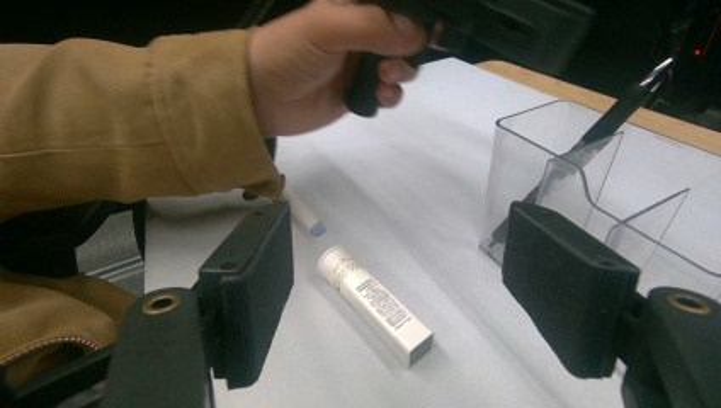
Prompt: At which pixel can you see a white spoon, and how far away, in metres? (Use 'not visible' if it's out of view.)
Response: not visible

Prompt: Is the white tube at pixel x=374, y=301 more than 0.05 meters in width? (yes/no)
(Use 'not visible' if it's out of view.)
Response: no

